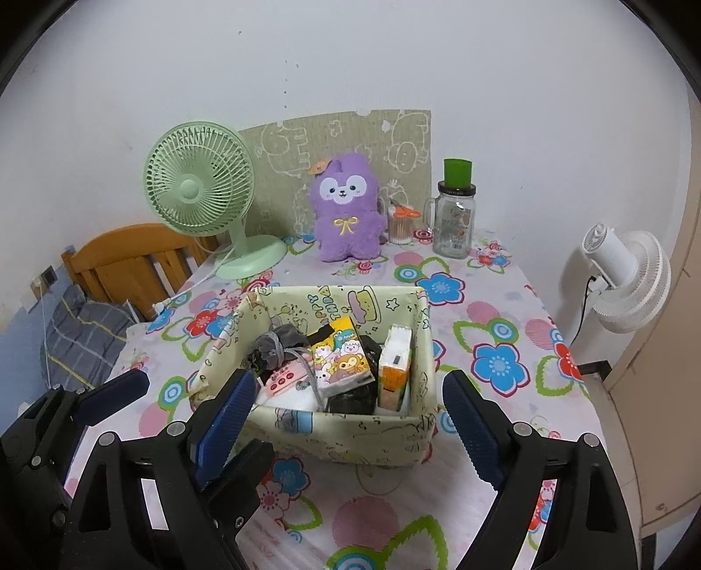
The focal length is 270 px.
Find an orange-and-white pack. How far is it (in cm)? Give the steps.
Position in the image: (394, 368)
Endpoints: (379, 365), (409, 369)
Size in pixels = sqrt((409 - 379)^2 + (369 - 365)^2) = 30 px
Actual size: about 2.6 cm
Distance from the camera = focal length * actual size / size in pixels = 270 * 2.6 / 30 = 23.4 cm
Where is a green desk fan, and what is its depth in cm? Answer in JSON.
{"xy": [200, 193], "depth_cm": 36.4}
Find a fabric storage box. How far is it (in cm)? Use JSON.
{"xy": [306, 431], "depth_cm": 17.1}
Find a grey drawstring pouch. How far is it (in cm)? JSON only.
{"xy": [275, 346], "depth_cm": 26.7}
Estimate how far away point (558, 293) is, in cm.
65.9
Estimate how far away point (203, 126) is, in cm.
31.2
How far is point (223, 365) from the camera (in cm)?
23.2
